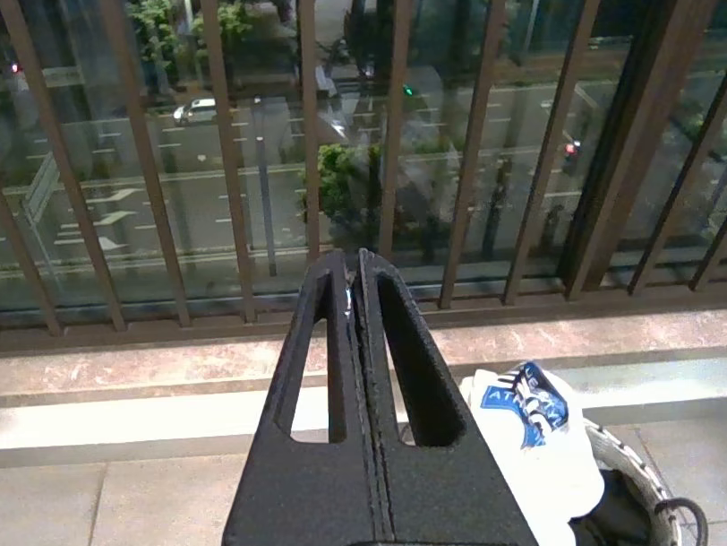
Between point 290,193 and the crumpled white T-shirt located at 531,430, the one more in the foreground is the crumpled white T-shirt located at 531,430.
Between point 642,368 and point 292,204, the one more in the foreground is point 292,204.
Between point 652,323 and point 541,113, the one more in the foreground is point 541,113.
